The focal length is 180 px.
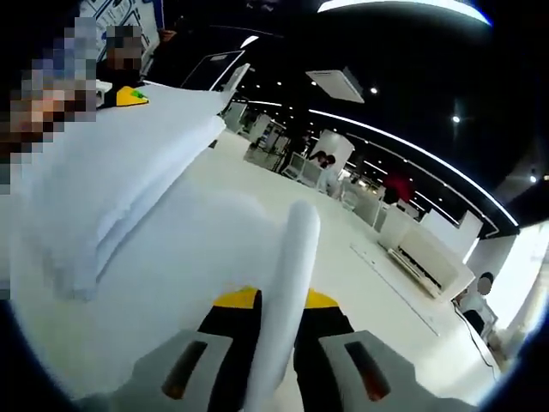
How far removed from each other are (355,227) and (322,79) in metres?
3.318

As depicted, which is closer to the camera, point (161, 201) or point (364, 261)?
point (161, 201)

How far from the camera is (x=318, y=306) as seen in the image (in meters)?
0.085

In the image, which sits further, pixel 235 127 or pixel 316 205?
pixel 235 127

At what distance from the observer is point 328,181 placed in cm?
305.4

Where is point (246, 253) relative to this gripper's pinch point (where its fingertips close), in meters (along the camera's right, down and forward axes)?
(-0.039, -0.012, 0.043)

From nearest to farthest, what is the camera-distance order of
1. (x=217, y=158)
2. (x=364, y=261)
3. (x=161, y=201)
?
(x=161, y=201) < (x=364, y=261) < (x=217, y=158)

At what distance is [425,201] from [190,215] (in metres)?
6.069

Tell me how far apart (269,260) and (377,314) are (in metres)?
0.156

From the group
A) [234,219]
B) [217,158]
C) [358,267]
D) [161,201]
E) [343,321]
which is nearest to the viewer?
[343,321]

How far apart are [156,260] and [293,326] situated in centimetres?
9.9

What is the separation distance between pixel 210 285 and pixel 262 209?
0.192 m

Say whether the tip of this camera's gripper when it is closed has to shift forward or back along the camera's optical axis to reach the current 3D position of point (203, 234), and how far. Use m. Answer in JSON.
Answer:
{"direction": "forward", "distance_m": 0.033}

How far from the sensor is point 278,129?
458.1 centimetres

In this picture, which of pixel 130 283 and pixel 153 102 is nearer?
pixel 130 283

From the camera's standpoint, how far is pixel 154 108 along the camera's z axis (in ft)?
0.519

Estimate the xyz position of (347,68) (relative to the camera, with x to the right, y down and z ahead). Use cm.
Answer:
(121.3, -234.5, 214.6)

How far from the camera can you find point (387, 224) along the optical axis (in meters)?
0.558

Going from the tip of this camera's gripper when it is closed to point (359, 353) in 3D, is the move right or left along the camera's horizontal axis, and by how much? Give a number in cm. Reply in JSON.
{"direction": "right", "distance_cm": 2.2}

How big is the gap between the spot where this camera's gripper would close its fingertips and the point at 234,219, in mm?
120

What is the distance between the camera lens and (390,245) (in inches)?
21.61

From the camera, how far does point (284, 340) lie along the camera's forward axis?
0.232 ft

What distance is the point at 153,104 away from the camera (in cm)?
16.4

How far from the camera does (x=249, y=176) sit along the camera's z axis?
1.504 ft

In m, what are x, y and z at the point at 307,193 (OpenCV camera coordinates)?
(0.127, -0.060, 0.700)

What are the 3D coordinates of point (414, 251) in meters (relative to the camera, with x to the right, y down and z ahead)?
(0.491, 0.149, 0.482)

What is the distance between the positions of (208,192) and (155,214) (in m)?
0.109
